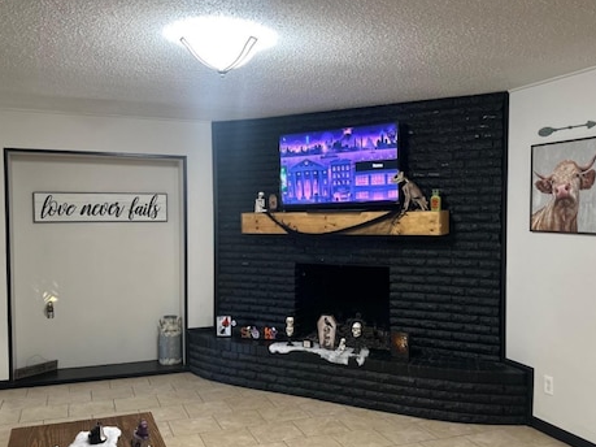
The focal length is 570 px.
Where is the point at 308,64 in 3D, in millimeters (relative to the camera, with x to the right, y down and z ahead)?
(60, -904, 3251)

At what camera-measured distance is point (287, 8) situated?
237 cm

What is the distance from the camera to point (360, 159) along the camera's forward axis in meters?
4.40

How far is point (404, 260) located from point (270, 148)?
1.52 meters

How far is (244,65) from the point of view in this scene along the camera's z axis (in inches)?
128

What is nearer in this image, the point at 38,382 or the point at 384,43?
the point at 384,43

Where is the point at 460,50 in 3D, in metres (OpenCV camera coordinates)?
(0.85, -0.90, 2.97)

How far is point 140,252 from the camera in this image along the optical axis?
17.3ft

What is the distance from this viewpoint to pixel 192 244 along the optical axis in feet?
17.0

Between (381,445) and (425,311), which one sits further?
(425,311)

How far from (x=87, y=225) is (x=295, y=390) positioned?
2.37 metres

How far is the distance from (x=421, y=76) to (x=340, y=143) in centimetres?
108

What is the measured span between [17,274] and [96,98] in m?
1.80

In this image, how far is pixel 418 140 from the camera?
14.0 ft

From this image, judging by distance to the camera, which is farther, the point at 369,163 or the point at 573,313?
the point at 369,163

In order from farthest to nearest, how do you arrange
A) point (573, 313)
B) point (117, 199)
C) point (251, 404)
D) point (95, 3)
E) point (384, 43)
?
point (117, 199) > point (251, 404) > point (573, 313) > point (384, 43) > point (95, 3)

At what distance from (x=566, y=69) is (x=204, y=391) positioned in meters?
3.45

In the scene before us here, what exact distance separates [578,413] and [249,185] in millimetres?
3071

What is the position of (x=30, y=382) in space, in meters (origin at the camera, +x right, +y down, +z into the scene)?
(-2.21, 1.32, 4.71)

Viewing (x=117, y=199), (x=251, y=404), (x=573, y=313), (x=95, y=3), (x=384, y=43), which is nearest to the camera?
(x=95, y=3)

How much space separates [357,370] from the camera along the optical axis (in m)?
4.19

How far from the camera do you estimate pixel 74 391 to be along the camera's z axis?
15.0 feet

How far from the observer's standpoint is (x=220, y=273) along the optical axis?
519 centimetres
